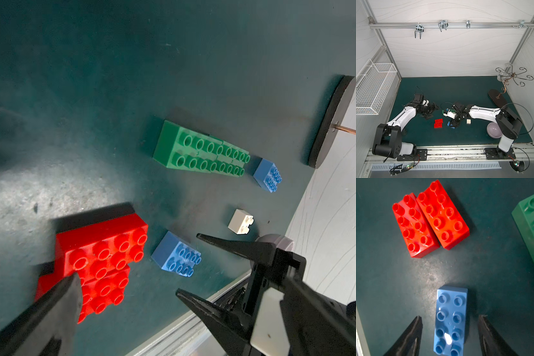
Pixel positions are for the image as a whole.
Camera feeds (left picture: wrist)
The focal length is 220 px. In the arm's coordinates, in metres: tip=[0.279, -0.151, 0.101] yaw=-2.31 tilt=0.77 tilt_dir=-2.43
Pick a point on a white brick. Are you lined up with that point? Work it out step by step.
White brick: at (241, 221)
Spot straight below the gripper: (93, 195)
Error right in the image ≈ 0.197 m
Error up in the image ≈ -0.144 m
Image right, in the arm's axes = (cos(yaw), sin(yaw)) = (cos(-2.31), sin(-2.31)) = (-0.674, -0.739)
Image up, in the arm's axes = (-sin(yaw), cos(yaw)) = (0.739, -0.674)
Move = error right × image right + error up × image up = 0.197 × (-0.674, -0.739) + (-0.144) × (0.739, -0.674) = (-0.239, -0.049) m
New position = tip + move = (0.279, -0.151) + (-0.239, -0.049) = (0.040, -0.200) m
Distance to move = √((-0.239)² + (-0.049)²) = 0.244 m
Lined up (within 0.02 m)? 0.244 ≥ 0.02, so no
